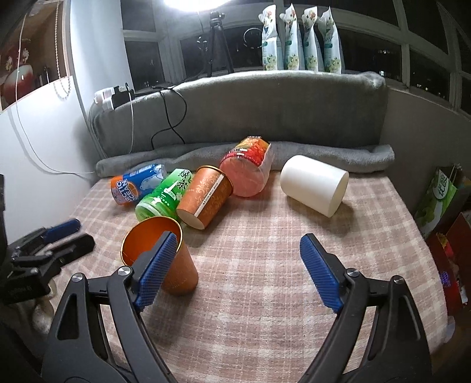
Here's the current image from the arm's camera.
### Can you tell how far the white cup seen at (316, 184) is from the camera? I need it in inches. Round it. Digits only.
9

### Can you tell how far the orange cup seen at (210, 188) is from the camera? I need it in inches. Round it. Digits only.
11

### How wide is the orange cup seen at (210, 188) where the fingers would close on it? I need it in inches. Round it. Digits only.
2

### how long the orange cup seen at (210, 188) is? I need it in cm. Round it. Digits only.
10

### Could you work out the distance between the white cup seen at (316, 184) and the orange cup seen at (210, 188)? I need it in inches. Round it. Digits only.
6

